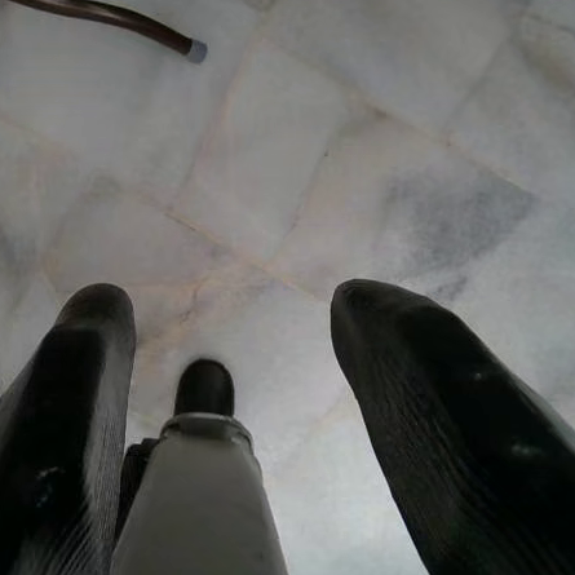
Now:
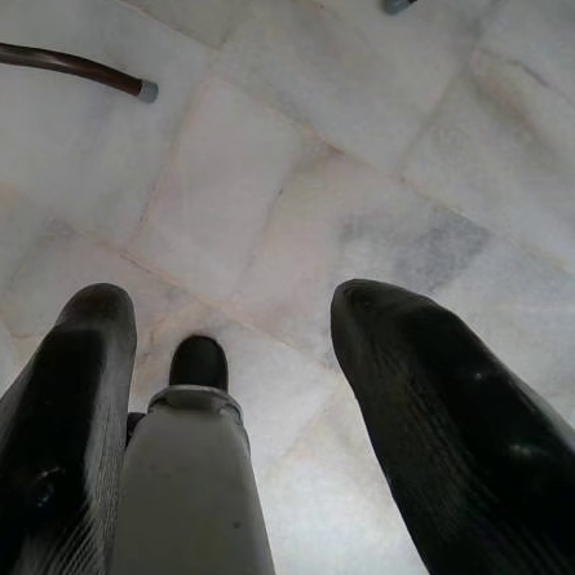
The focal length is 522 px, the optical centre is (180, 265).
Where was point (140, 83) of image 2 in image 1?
[190, 42]
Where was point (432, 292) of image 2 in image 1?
[475, 258]
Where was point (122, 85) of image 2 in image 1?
[172, 43]
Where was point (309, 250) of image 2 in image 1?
[354, 211]
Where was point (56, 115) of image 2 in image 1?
[104, 74]
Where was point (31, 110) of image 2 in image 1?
[79, 68]
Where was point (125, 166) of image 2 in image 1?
[172, 125]
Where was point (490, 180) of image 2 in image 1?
[537, 146]
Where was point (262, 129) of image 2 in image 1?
[309, 91]
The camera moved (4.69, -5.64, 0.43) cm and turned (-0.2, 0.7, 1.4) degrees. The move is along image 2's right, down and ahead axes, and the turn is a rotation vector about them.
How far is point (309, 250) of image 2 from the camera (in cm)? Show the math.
Match in image 1: (354, 211)
Lens distortion: small
Without the rotation = (354, 211) rotated by (0.2, -0.7, -1.4) degrees = (346, 205)
Disparity in y = 205 − 250 = -45 px
Pixels from centre = 205 − 265 = -60 px
Depth = (focal length × move down − pixels from centre × move ahead) ÷ disparity = (522 × (-5.64) − (-60) × 0.43) ÷ (-45) = (-2944.08 − (-25.8)) ÷ (-45) = -2918.28 ÷ (-45) = 64.9 cm
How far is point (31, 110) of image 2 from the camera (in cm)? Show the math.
Match in image 1: (79, 68)
Lens distortion: small
Without the rotation = (79, 68) rotated by (0.2, -0.7, -1.4) degrees = (67, 68)
Disparity in y = 68 − 110 = -42 px
Pixels from centre = 68 − 265 = -197 px
Depth = (focal length × move down − pixels from centre × move ahead) ÷ disparity = (522 × (-5.64) − (-197) × 0.43) ÷ (-42) = (-2944.08 − (-84.71)) ÷ (-42) = -2859.37 ÷ (-42) = 68.1 cm
